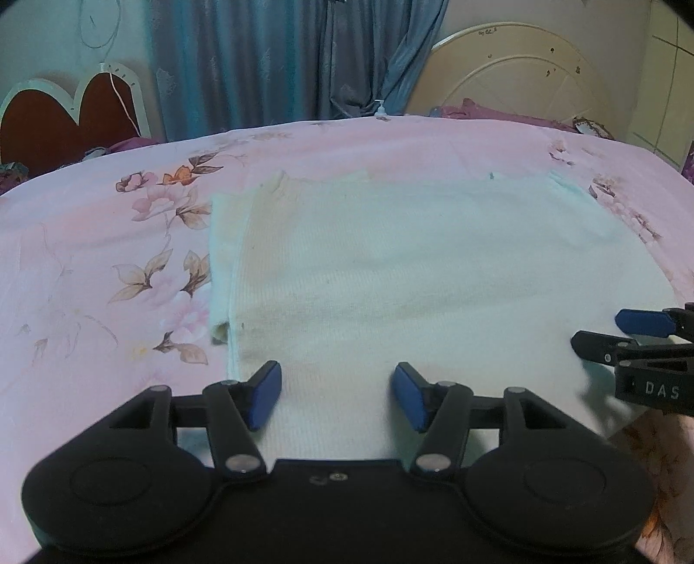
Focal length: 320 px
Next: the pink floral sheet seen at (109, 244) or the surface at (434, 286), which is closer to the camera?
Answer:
surface at (434, 286)
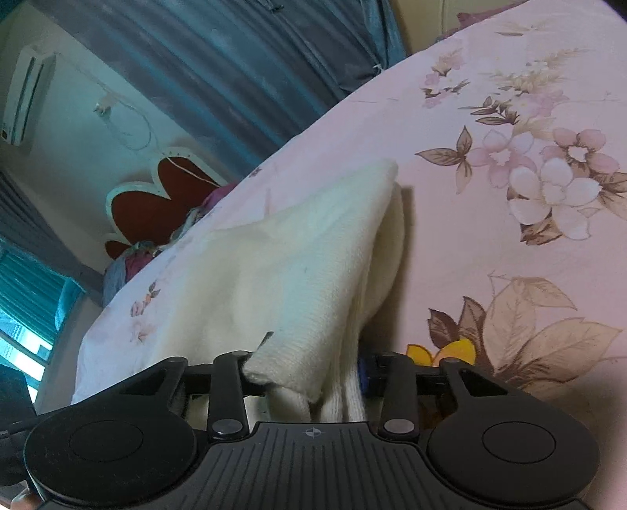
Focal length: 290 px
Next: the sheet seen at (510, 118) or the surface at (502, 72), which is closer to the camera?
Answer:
sheet seen at (510, 118)
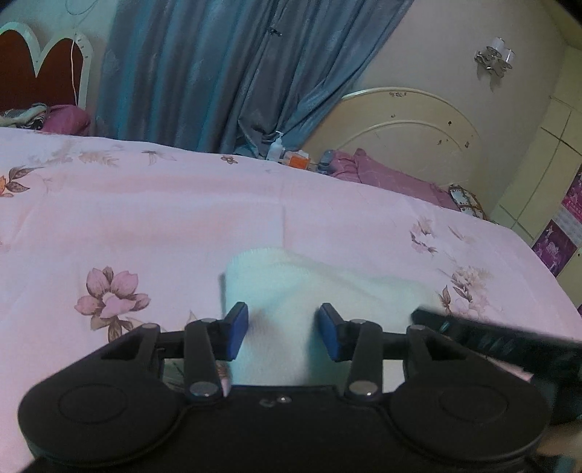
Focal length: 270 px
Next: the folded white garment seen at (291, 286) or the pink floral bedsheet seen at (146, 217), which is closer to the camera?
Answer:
folded white garment
